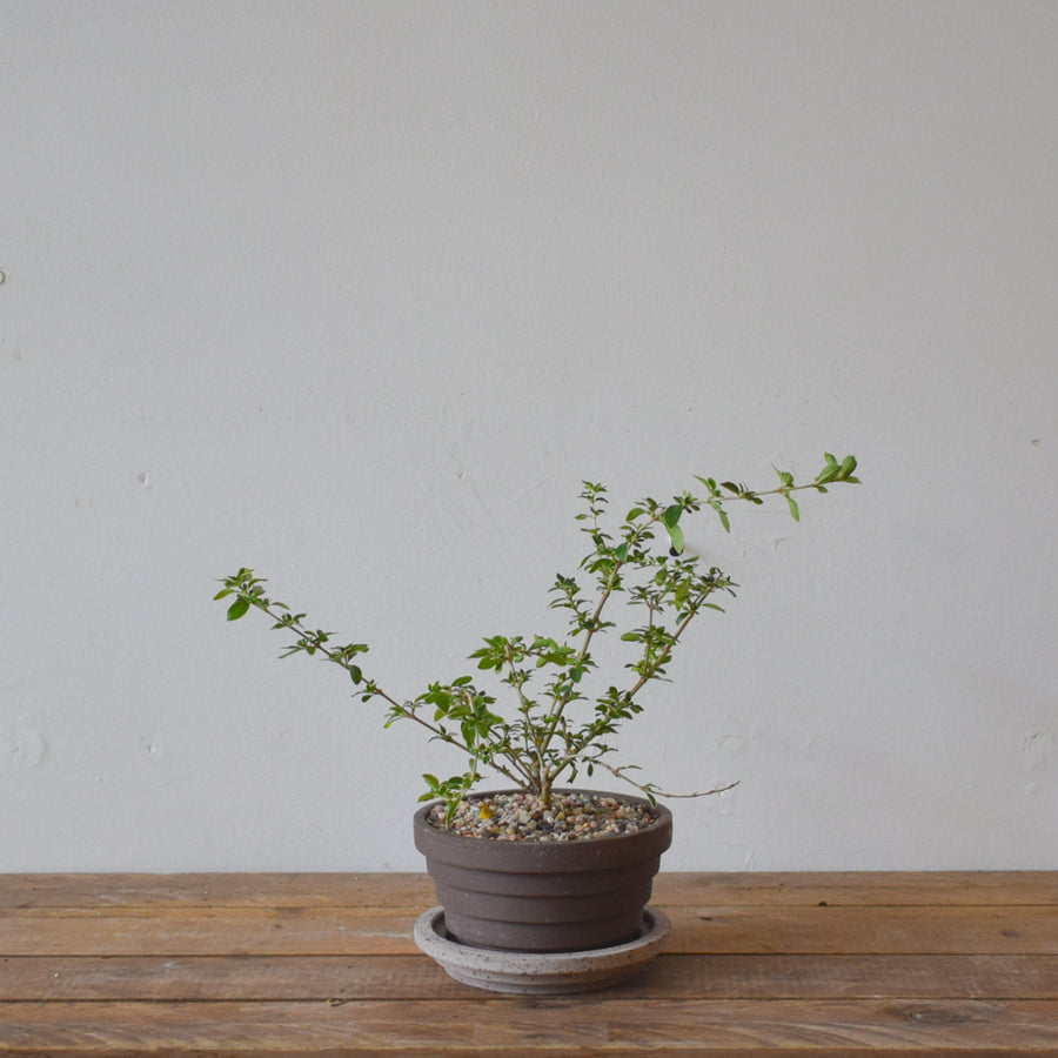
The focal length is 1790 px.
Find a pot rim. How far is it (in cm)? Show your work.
Position in the image: (542, 849)
Edges: (415, 842), (671, 832)
Apparent span = √((671 - 415)² + (842 - 832)²) = 256 px
True span ≈ 14.7 cm
Distance = focal length · true span / apparent span = 1790 · 14.7 / 256 = 102.8 cm
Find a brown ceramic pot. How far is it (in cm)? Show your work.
Position in the image: (543, 885)
Edges: (435, 888), (651, 883)
Apparent span = √((651 - 435)² + (888 - 883)²) = 216 px
True span ≈ 12.5 cm
Distance = focal length · true span / apparent span = 1790 · 12.5 / 216 = 103.6 cm
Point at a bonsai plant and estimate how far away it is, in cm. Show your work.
Position in the image: (555, 711)
Edges: (437, 885), (828, 453)
Apparent span = √((828 - 437)² + (885 - 453)²) = 583 px
True span ≈ 35.6 cm
Distance = focal length · true span / apparent span = 1790 · 35.6 / 583 = 109.3 cm
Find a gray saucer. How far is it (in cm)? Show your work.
Position in the image: (540, 964)
Edges: (420, 948), (653, 957)
Apparent span = √((653 - 420)² + (957 - 948)²) = 233 px
True span ≈ 13.5 cm
Distance = focal length · true span / apparent span = 1790 · 13.5 / 233 = 103.7 cm
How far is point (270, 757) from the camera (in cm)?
134.5
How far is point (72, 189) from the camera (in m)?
1.346
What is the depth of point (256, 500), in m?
1.338
